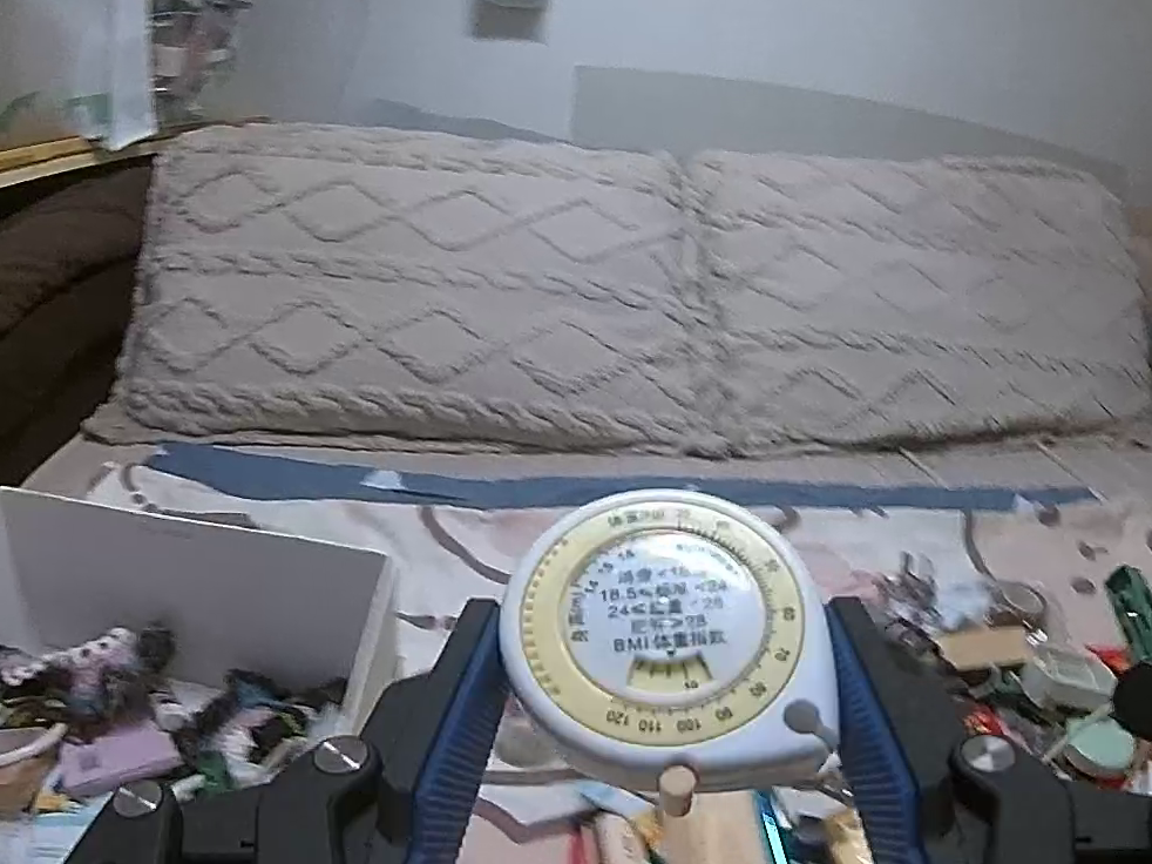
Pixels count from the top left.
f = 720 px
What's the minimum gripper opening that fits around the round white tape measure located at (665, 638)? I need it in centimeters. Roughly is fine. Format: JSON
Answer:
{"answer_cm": 5}
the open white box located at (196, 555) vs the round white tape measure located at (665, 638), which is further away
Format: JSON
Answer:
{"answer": "open white box"}
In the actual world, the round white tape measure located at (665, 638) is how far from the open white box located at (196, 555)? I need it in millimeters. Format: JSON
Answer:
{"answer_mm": 328}
